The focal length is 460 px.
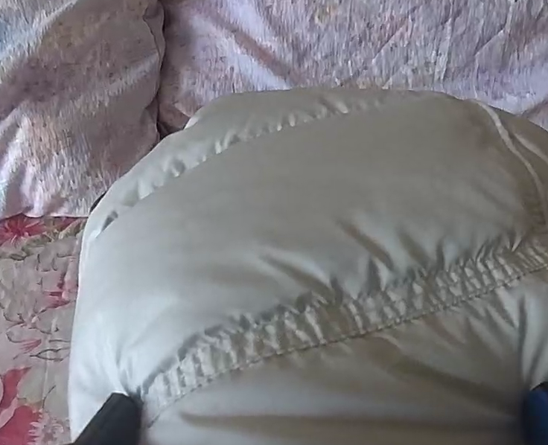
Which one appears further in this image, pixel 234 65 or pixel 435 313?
pixel 234 65

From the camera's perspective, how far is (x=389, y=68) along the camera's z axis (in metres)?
0.34

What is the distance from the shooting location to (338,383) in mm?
93

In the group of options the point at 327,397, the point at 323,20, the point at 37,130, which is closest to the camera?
the point at 327,397

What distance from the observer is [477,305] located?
102mm

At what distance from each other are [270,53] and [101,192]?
0.16m

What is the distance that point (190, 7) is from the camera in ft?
1.10

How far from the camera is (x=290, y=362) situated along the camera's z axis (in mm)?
96

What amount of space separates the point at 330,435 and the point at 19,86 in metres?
0.32

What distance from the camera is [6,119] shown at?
0.945ft

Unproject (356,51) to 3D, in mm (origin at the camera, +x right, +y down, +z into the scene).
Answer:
(60, -135, 336)

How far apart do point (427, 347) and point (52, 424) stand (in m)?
0.19

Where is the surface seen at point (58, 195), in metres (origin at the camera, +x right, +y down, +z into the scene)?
(-0.159, -0.023, 0.311)

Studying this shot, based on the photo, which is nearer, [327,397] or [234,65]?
[327,397]

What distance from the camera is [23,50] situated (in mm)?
278

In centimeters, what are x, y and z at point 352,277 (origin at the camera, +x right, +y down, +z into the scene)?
(1.8, 1.3, 10.4)

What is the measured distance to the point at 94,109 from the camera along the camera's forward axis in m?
0.31

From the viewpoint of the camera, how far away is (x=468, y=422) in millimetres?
93

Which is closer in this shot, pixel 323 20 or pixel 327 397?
pixel 327 397

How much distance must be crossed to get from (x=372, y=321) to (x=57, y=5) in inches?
12.76

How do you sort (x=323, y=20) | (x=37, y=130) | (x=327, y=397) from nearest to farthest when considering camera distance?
(x=327, y=397), (x=37, y=130), (x=323, y=20)

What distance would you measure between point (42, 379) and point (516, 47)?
427 millimetres
